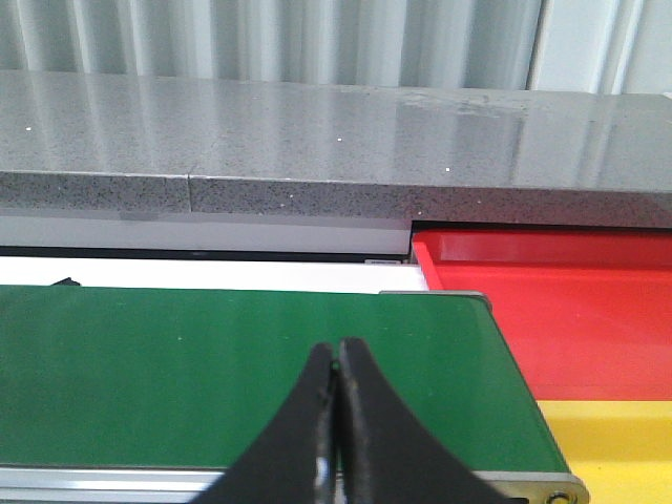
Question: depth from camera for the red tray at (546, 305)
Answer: 0.478 meters.

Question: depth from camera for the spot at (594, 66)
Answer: 0.934 meters.

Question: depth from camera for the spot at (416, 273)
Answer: 0.531 meters.

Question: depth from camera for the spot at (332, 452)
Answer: 0.075 meters.

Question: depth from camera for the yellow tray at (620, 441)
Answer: 0.315 meters.

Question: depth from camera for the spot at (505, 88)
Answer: 0.964 meters.

